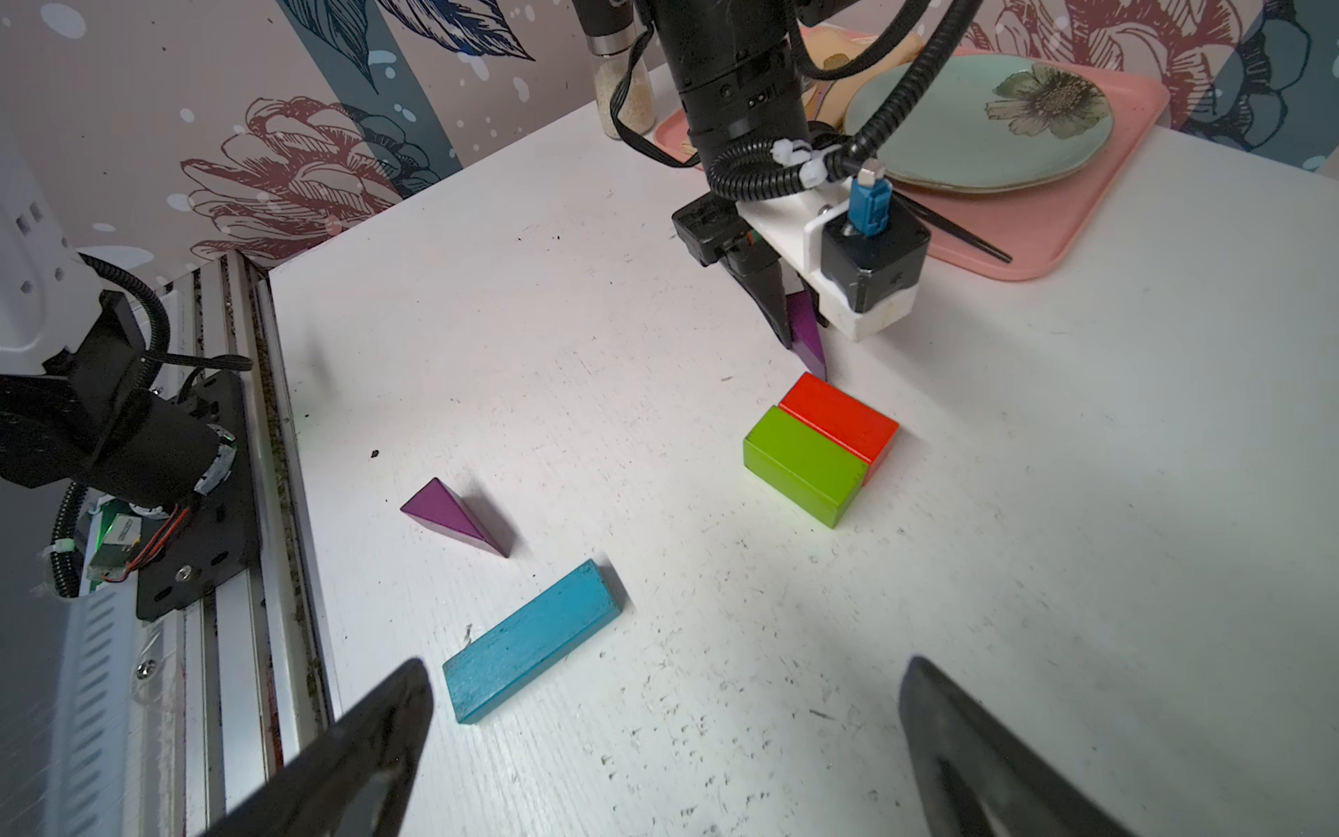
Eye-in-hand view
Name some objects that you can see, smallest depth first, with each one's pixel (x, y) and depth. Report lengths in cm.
1. blue rectangular block: [489, 669], 23.7 cm
2. green block: [809, 468], 24.8 cm
3. red block: [867, 434], 25.3 cm
4. pink tray: [1038, 225], 34.3 cm
5. green floral plate: [988, 123], 40.6 cm

